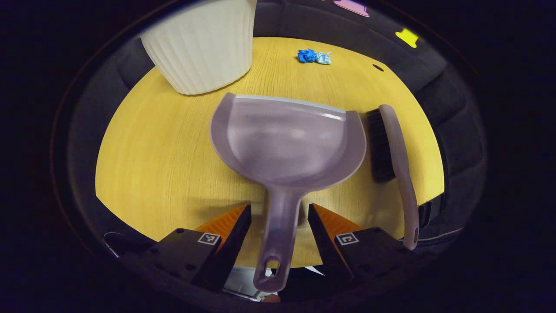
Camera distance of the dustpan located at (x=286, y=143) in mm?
About 181 millimeters.
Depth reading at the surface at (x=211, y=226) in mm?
About 93 millimeters.
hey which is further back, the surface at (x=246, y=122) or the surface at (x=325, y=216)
The surface at (x=246, y=122).
